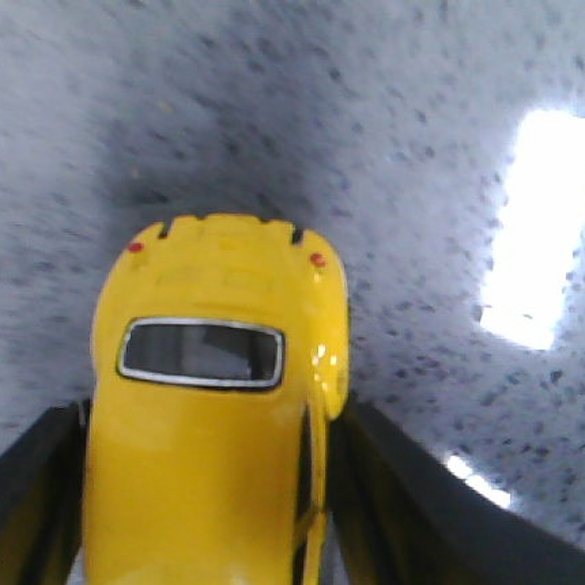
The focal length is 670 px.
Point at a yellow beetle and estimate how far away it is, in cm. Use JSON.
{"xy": [222, 323], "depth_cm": 10.6}
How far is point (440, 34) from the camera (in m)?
0.134
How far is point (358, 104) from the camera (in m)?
0.140
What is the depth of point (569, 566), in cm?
6.9
